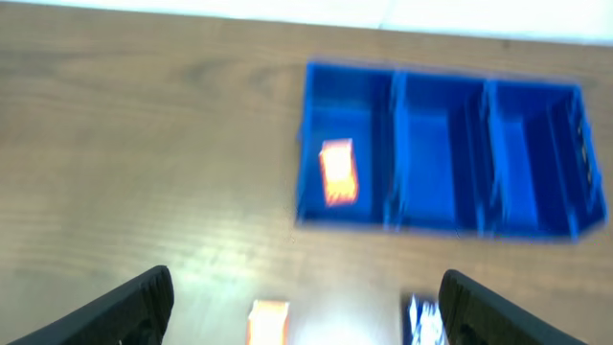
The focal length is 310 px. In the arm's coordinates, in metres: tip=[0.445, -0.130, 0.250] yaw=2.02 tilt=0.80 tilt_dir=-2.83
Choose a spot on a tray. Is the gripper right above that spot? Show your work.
Tray: at (441, 222)
Where the gripper would land: (280, 279)
Gap right in the image ≈ 0.178 m
Gap up in the image ≈ 0.066 m
Image right, in the arm's axes = (cos(yaw), sin(yaw)) = (cos(2.02), sin(2.02)) = (-0.434, 0.901)
Image up, in the arm's axes = (-sin(yaw), cos(yaw)) = (-0.901, -0.434)
Move = gap right × image right + gap up × image up = 0.178 × (-0.434, 0.901) + 0.066 × (-0.901, -0.434) = (-0.137, 0.132) m
Goal = tip + move = (0.445, -0.130) + (-0.137, 0.132) = (0.308, 0.002) m
Distance to move = √((-0.137)² + 0.132²) = 0.190 m
Lined up (within 0.02 m)? 0.190 ≥ 0.02, so no
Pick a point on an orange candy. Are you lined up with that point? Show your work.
Orange candy: at (335, 172)
Where the gripper would land: (280, 279)
Gap right in the image ≈ 0.052 m
Gap up in the image ≈ 0.109 m
Image right, in the arm's axes = (cos(yaw), sin(yaw)) = (cos(2.02), sin(2.02)) = (-0.434, 0.901)
Image up, in the arm's axes = (-sin(yaw), cos(yaw)) = (-0.901, -0.434)
Move = gap right × image right + gap up × image up = 0.052 × (-0.434, 0.901) + 0.109 × (-0.901, -0.434) = (-0.121, 0.000) m
Goal = tip + move = (0.445, -0.130) + (-0.121, 0.000) = (0.324, -0.130) m
Distance to move = √((-0.121)² + 0.000²) = 0.121 m
Lined up (within 0.02 m)? 0.121 ≥ 0.02, so no
